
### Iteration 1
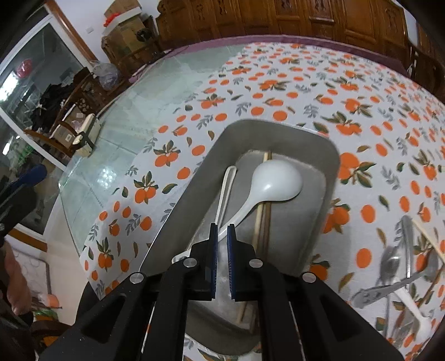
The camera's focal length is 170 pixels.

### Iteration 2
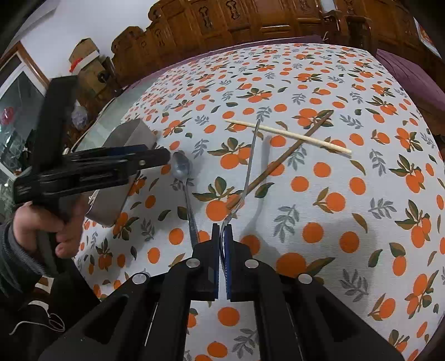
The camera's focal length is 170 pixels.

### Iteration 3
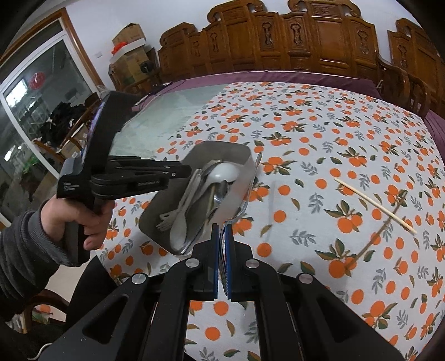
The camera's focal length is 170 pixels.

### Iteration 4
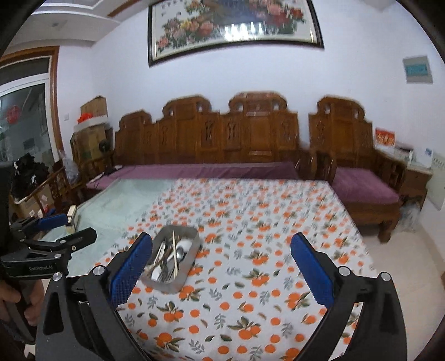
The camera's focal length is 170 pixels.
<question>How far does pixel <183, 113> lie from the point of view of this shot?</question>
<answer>155.8 cm</answer>
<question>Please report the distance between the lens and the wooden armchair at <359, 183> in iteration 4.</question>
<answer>90.8 cm</answer>
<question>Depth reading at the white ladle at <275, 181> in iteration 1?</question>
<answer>16.3 cm</answer>
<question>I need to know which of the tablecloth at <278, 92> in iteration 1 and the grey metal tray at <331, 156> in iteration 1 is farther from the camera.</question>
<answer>The tablecloth</answer>
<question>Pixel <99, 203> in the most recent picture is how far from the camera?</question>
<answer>80.9 cm</answer>
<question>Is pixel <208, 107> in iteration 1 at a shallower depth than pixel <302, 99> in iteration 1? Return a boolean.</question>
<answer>False</answer>
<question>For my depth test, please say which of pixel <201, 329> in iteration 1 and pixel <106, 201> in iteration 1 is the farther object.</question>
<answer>Pixel <106, 201> in iteration 1</answer>
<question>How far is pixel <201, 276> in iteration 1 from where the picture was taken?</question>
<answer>7.2 cm</answer>
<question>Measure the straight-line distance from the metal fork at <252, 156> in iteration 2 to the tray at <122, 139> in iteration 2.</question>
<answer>31.7 cm</answer>
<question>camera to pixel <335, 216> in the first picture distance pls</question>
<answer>15.0 cm</answer>
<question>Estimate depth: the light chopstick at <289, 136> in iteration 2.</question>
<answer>20.3 cm</answer>
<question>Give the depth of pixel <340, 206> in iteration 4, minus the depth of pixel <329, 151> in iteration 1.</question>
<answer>45.4 cm</answer>
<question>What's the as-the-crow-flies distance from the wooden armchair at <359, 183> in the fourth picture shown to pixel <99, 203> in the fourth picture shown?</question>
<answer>166.7 cm</answer>
